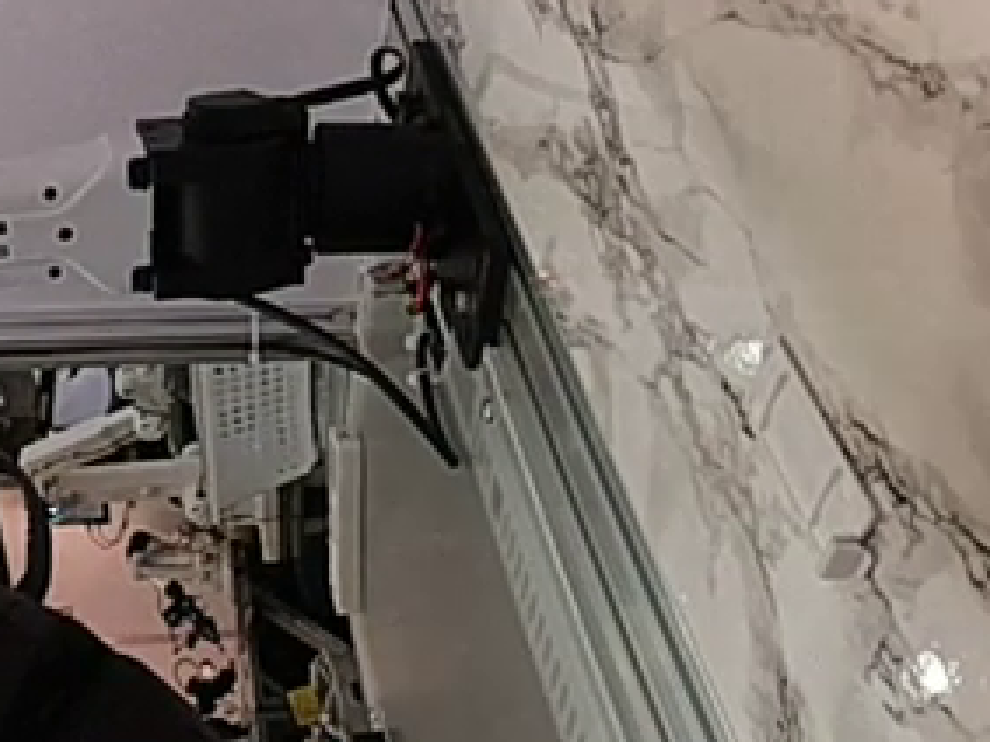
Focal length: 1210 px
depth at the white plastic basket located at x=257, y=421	109 centimetres
